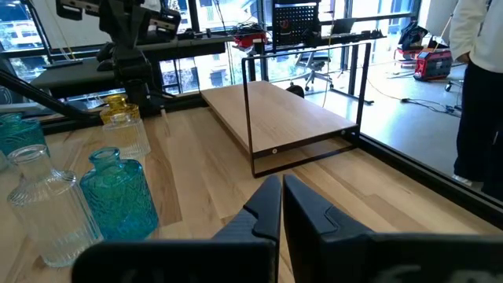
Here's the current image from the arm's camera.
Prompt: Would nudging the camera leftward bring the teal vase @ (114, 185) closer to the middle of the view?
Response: yes

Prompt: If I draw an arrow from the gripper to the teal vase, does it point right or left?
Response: left

